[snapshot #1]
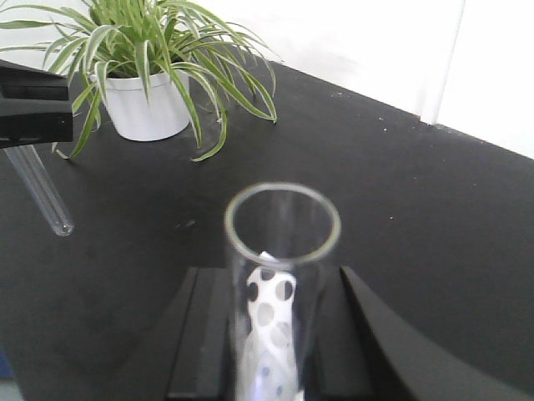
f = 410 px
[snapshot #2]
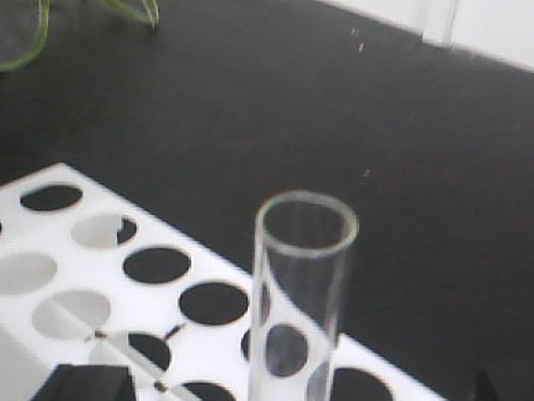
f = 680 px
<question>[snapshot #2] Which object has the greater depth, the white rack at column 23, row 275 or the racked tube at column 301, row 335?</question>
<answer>The white rack is further away.</answer>
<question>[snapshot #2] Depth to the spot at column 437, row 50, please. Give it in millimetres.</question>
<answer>It's about 706 millimeters away.</answer>
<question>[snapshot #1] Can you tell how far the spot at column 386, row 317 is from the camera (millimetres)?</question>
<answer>The depth is 89 millimeters.</answer>
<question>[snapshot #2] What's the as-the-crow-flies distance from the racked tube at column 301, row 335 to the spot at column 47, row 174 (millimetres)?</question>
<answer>Straight line: 186 millimeters.</answer>
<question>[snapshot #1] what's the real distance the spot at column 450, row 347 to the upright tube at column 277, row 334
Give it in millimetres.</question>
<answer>Looks like 402 millimeters.</answer>
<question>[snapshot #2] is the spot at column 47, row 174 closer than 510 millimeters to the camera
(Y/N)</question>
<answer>Y</answer>
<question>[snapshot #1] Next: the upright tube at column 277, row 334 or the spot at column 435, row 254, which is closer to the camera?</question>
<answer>Should be the upright tube at column 277, row 334.</answer>
